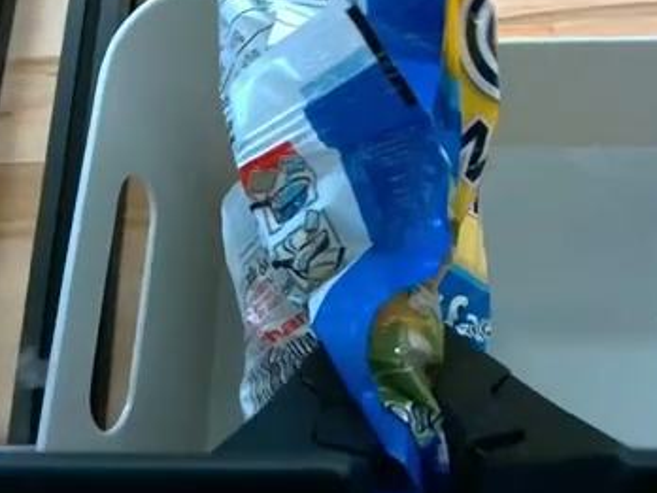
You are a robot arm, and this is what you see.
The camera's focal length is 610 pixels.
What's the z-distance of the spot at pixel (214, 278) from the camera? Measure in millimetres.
190 millimetres.
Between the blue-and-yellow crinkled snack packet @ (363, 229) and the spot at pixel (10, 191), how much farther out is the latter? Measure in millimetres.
142 millimetres.
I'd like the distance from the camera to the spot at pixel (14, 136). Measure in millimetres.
223 millimetres.
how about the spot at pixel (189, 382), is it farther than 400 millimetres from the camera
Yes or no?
No.
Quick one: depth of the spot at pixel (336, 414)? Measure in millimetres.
66 millimetres.
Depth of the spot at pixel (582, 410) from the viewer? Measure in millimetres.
179 millimetres.
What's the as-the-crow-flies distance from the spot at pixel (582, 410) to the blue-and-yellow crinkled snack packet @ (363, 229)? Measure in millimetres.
134 millimetres.
